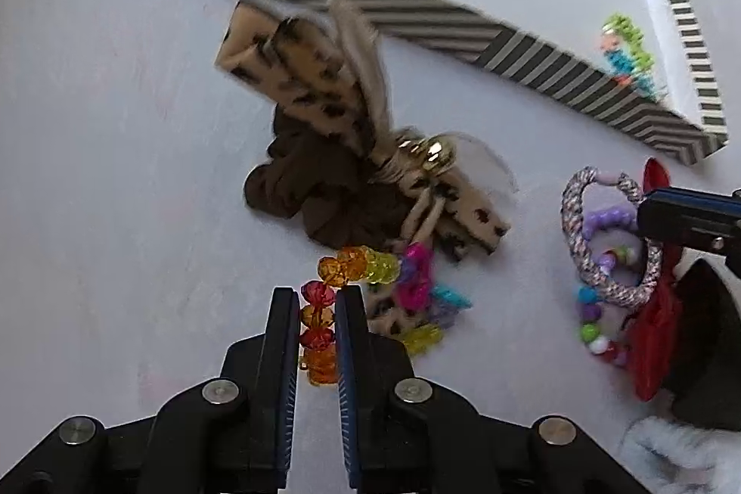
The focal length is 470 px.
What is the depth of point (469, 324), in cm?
18.0
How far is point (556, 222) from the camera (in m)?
0.205
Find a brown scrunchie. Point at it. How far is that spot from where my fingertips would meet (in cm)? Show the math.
Where the fingertips would meet: pixel (317, 302), depth ≈ 13.1 cm
Brown scrunchie: pixel (311, 176), depth ≈ 15.5 cm
Ahead = object depth - fingertip depth = 15.5 - 13.1 = 2.4 cm
Right of the fingertips ≈ -0.2 cm
Down from the fingertips ≈ -3.6 cm
Straight-line distance = √(ahead² + right² + down²) = √(2.4² + (-0.2)² + (-3.6)²) = 4.3 cm
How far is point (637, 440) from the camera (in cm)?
15.9
